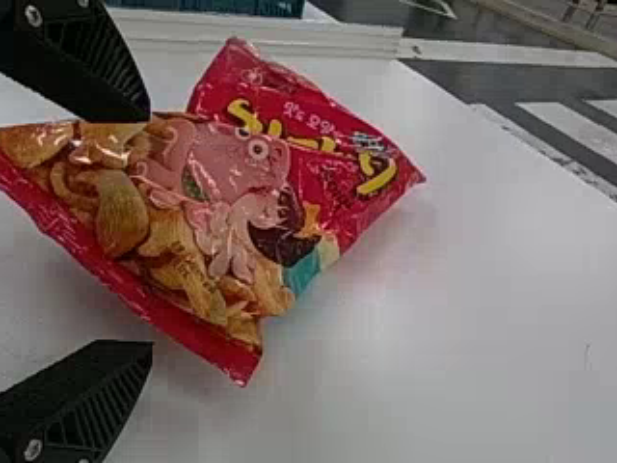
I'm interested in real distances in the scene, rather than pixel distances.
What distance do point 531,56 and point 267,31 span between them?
16.228 ft

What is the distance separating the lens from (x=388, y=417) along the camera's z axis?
196mm

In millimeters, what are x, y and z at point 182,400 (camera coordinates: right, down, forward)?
(-55, 74, 183)

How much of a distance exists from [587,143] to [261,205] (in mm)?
3215

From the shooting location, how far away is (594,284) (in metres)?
0.306

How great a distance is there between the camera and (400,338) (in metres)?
0.233

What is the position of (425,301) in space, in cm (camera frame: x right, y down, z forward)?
(7.2, 4.3, 25.9)

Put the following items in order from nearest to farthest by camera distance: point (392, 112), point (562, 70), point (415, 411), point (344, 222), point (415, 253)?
point (415, 411) < point (344, 222) < point (415, 253) < point (392, 112) < point (562, 70)

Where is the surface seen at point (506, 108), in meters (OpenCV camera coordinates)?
(1.404, -0.872, 2.971)

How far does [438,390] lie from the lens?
21.3cm

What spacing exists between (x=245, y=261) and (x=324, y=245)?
0.047 meters

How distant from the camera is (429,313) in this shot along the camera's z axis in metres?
0.252

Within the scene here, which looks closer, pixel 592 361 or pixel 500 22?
pixel 592 361

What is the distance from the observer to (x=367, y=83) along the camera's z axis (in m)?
0.544

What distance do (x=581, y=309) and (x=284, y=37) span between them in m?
0.466

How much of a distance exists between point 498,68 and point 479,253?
4164 millimetres

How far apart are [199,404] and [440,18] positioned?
5855 mm

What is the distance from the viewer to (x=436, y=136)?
45.8 centimetres

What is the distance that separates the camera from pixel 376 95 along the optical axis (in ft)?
1.700

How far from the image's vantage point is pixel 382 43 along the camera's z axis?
633 mm

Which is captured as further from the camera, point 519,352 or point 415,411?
point 519,352

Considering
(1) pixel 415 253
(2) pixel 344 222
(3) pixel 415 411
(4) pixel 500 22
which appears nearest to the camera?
(3) pixel 415 411

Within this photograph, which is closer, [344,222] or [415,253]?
[344,222]
